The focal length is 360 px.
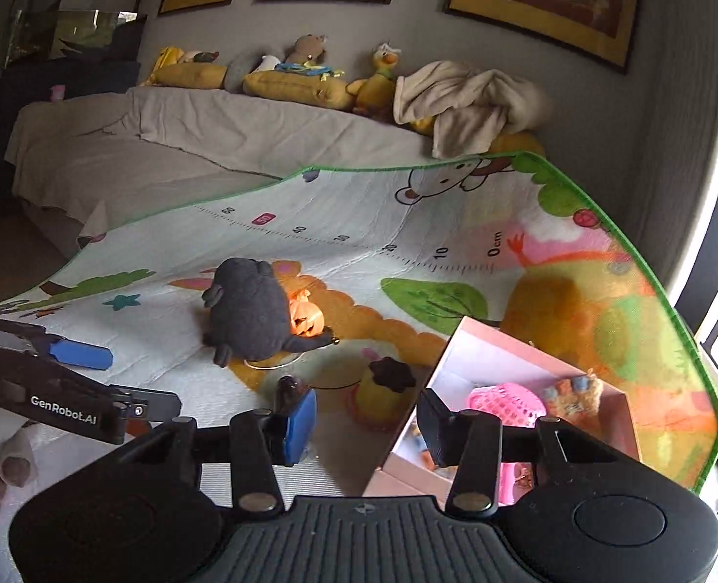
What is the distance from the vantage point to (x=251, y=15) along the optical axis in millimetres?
1313

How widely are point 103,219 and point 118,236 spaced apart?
0.240 metres

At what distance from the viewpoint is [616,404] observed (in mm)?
278

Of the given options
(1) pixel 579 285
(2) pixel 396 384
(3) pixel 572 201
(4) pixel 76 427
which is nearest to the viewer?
(4) pixel 76 427

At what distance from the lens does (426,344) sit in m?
0.408

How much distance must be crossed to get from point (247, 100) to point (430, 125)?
2.406 ft

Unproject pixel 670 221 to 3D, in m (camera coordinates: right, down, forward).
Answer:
(0.680, -0.166, 0.570)

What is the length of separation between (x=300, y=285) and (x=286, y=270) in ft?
0.130

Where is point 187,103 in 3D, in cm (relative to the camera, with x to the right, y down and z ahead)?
(-76.7, -85.0, 134.7)

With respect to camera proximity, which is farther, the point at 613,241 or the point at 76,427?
the point at 613,241

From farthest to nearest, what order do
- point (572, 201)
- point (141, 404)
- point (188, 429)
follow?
point (572, 201)
point (141, 404)
point (188, 429)

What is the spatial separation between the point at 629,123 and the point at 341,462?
1294mm

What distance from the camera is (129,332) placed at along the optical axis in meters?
0.289

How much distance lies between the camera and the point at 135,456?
0.216 ft

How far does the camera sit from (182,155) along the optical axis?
1222 mm

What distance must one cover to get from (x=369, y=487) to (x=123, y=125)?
6.794 feet

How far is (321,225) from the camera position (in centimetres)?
75.2

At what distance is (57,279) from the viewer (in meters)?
0.527

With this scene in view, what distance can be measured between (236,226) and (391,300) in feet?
1.394

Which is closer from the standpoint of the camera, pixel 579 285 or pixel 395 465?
pixel 395 465

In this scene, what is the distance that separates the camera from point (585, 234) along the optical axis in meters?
0.435

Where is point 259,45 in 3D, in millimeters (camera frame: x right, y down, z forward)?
(-457, -1133, 1341)

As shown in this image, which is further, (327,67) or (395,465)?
(327,67)
